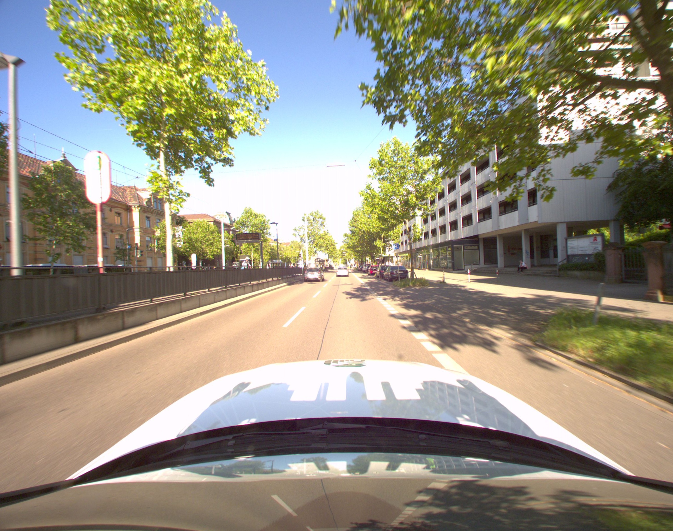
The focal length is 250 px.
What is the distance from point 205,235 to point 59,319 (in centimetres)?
4662

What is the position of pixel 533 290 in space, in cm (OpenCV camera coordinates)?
(905, 122, 1182)

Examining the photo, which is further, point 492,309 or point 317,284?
point 317,284

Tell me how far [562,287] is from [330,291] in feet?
39.0

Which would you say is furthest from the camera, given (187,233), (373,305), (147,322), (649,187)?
(187,233)

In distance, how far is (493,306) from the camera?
8260mm

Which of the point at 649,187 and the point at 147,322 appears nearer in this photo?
the point at 147,322

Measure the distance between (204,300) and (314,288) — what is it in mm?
7851

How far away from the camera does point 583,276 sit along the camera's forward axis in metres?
16.2

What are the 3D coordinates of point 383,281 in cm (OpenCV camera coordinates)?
(386, 156, 2285)

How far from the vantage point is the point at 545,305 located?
7858mm

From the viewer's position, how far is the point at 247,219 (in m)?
45.1

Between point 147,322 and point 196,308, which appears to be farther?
point 196,308

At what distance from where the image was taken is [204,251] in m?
50.5

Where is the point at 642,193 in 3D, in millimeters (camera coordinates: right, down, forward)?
(19597, -4550, 16361)

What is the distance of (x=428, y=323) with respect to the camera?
6214mm

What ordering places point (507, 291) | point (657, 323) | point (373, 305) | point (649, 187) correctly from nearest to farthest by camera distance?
point (657, 323) → point (373, 305) → point (507, 291) → point (649, 187)

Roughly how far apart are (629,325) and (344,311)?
6.16 meters

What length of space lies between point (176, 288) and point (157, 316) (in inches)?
47.0

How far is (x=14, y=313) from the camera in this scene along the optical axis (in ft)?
13.0

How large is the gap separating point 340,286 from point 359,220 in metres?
19.1

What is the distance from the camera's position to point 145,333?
5.61 meters

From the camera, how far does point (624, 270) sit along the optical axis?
42.5 feet
